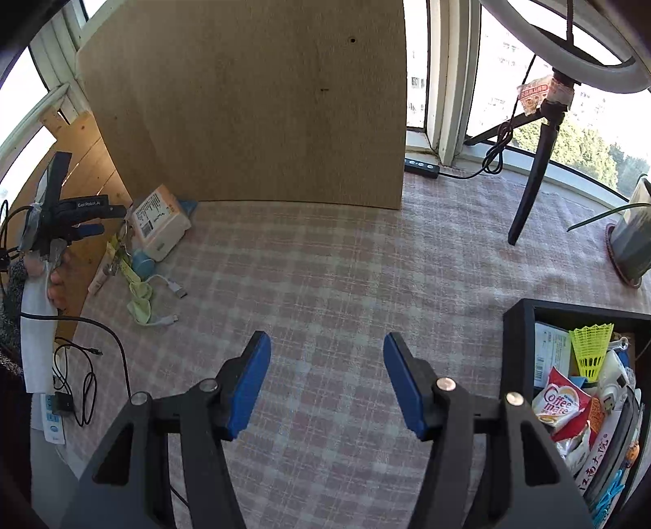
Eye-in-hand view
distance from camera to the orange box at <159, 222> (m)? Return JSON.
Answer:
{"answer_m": 0.297}
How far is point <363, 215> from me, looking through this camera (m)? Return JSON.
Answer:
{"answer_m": 0.301}
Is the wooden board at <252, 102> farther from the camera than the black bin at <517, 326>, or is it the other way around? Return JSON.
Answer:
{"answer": "wooden board"}
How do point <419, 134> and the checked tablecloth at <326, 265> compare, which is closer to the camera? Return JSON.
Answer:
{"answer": "checked tablecloth at <326, 265>"}
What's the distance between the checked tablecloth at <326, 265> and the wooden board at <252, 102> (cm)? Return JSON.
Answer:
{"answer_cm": 20.7}
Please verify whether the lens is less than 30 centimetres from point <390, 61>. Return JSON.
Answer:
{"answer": true}
